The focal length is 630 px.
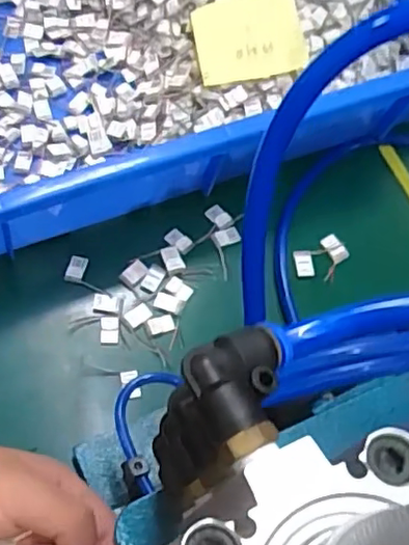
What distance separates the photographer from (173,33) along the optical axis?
20.40 inches

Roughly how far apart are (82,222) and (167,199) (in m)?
0.07

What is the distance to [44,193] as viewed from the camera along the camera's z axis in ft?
1.24

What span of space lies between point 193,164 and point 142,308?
0.326ft

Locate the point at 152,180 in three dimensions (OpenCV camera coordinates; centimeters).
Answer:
(-3.6, -5.8, 41.9)

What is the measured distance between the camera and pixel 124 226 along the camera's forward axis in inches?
18.22

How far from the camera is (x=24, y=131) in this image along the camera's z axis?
1.567 ft

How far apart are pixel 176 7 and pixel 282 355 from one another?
1.421 feet

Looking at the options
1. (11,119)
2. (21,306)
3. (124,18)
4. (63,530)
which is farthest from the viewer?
(124,18)

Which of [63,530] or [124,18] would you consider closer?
[63,530]

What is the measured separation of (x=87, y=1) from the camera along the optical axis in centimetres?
53.7

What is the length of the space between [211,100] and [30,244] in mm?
165

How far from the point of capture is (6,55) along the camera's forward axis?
50.7 cm

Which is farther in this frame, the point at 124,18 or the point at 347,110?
the point at 124,18

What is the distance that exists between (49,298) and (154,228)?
93 millimetres

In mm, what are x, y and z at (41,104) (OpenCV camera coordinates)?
(-127, -127, 494)

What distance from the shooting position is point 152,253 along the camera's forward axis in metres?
0.45

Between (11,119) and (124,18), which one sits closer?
(11,119)

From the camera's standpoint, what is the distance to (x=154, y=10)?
522mm

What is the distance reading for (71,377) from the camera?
403 mm

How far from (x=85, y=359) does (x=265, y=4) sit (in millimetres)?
291

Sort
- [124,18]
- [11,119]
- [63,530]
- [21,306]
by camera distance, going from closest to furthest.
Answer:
1. [63,530]
2. [21,306]
3. [11,119]
4. [124,18]

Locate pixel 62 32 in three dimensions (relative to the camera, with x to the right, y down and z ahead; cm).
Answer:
(-11.6, -18.9, 52.6)
